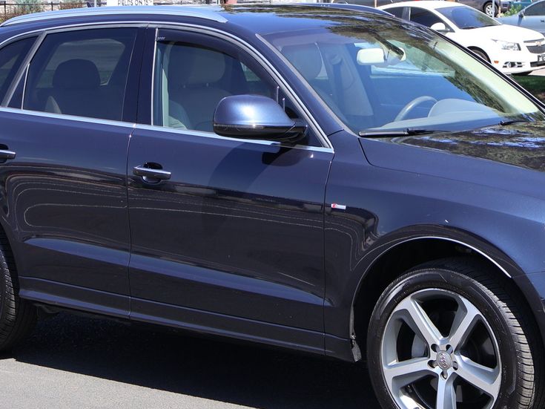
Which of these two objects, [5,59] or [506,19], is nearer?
[5,59]

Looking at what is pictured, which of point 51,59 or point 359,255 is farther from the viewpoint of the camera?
point 51,59

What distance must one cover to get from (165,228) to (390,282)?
1167mm

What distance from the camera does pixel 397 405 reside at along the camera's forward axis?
16.8 ft

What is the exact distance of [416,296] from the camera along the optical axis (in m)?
5.01

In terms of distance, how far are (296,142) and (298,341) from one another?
87 centimetres

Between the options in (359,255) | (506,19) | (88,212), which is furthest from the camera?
(506,19)

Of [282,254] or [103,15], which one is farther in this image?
[103,15]

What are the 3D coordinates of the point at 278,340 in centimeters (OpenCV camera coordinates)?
(3, 60, 551)

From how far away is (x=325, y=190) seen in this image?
5271 mm

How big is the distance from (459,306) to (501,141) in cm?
86

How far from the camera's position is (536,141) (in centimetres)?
543

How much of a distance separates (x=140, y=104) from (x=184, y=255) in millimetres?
805

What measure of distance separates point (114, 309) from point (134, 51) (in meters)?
1.25

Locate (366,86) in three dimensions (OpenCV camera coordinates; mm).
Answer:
(437, -548, 5770)

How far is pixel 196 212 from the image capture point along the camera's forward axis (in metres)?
5.68

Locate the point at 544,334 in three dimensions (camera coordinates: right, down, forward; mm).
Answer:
(1037, 496, 4691)

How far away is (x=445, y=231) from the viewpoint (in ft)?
16.0

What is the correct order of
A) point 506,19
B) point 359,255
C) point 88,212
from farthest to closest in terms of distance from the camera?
1. point 506,19
2. point 88,212
3. point 359,255

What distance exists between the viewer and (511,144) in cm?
534

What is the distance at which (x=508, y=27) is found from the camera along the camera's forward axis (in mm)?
25146

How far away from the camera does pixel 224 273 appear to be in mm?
5612

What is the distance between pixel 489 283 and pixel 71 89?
8.53 feet
